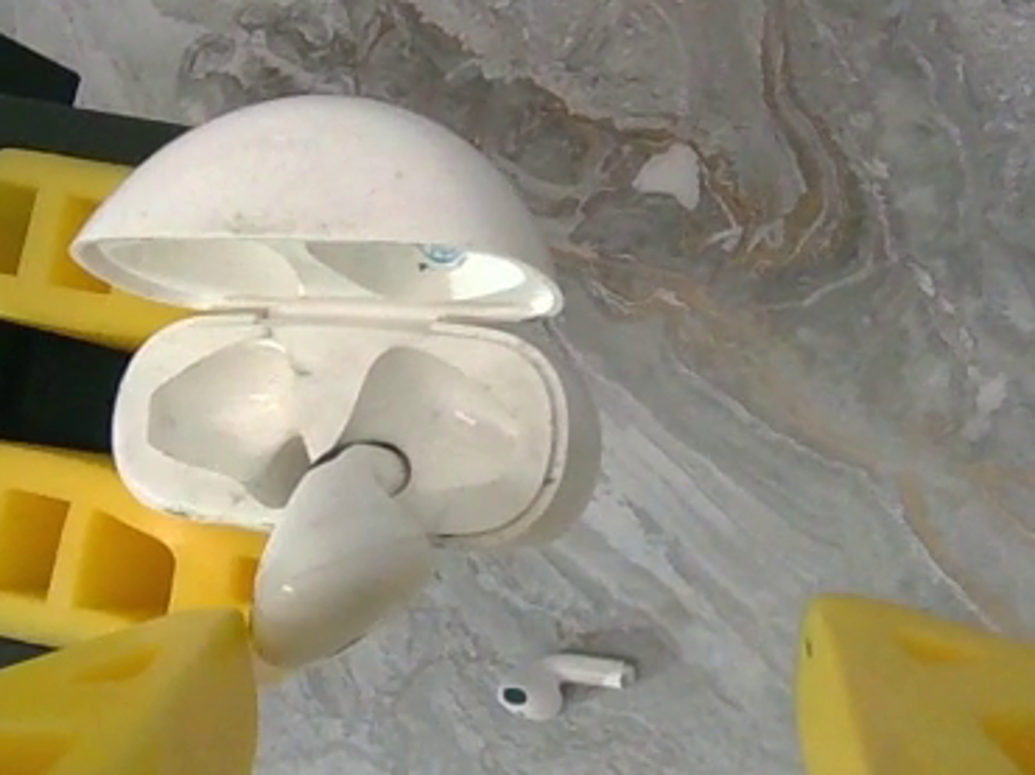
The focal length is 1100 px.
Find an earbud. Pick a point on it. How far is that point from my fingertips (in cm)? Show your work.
Where the fingertips would meet: at (526, 654), depth ~ 9.4 cm
Earbud: at (530, 689), depth ~ 26.3 cm
Ahead = object depth - fingertip depth = 26.3 - 9.4 = 16.9 cm
Right of the fingertips ~ 0.3 cm
Down from the fingertips ~ 7.3 cm
Total distance = sqrt(ahead**2 + right**2 + down**2) = sqrt(16.9**2 + 0.3**2 + 7.3**2) = 18.4 cm
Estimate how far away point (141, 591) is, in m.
0.115
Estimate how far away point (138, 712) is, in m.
0.072
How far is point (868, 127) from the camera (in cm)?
28.9
